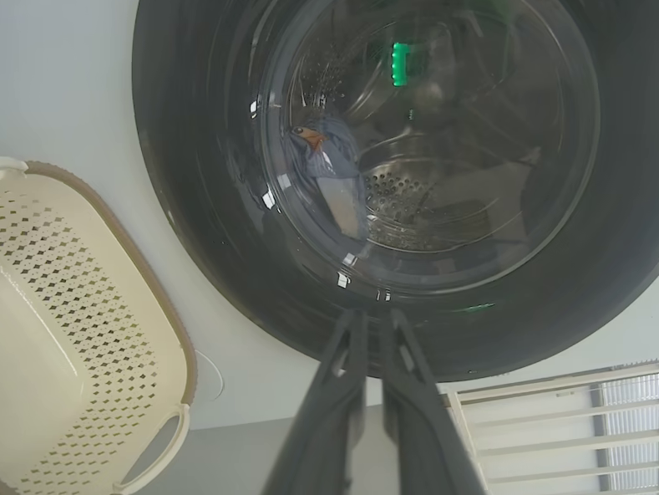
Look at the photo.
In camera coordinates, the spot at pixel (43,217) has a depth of 418 mm.
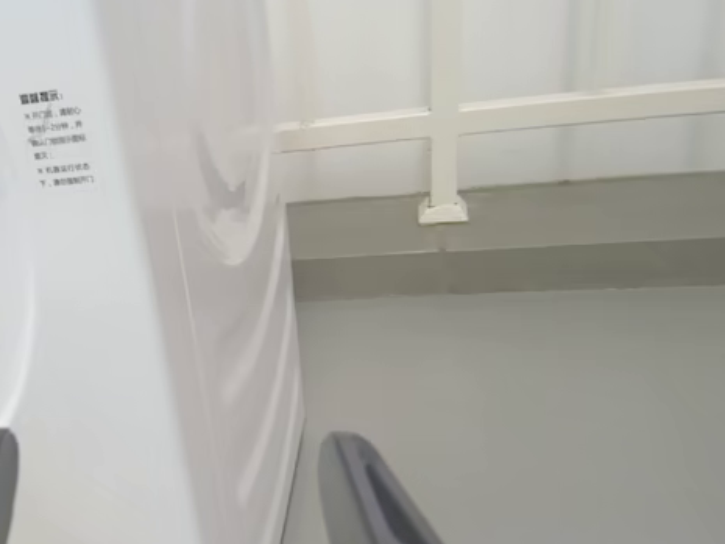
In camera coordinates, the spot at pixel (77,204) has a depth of 341 mm.
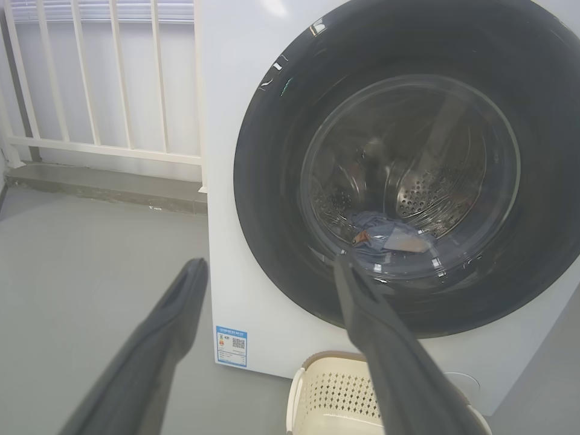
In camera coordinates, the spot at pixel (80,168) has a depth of 1270 mm.
